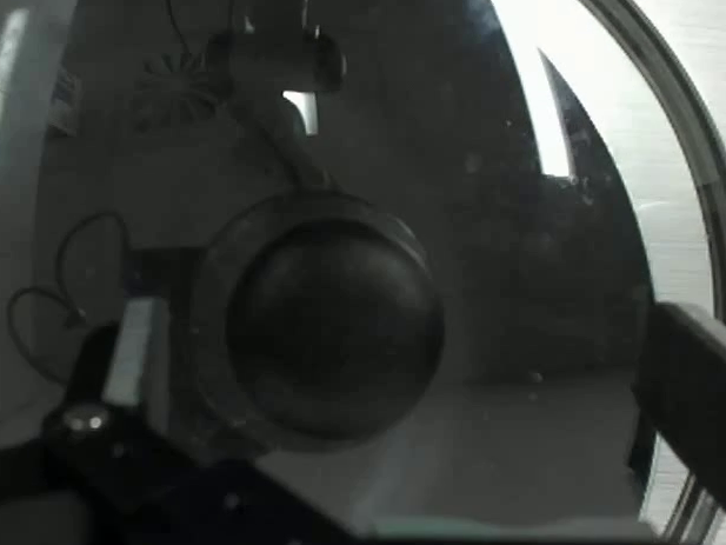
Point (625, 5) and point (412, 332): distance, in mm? My estimate is 107 mm.
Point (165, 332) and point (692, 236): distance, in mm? My estimate is 157 mm.
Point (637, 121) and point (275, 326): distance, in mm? My estimate is 117 mm.
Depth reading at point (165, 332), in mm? Roughly 143 mm.
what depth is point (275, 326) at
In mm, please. About 196 mm.
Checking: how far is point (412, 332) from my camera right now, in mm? The camera is 199 mm from point (412, 332).
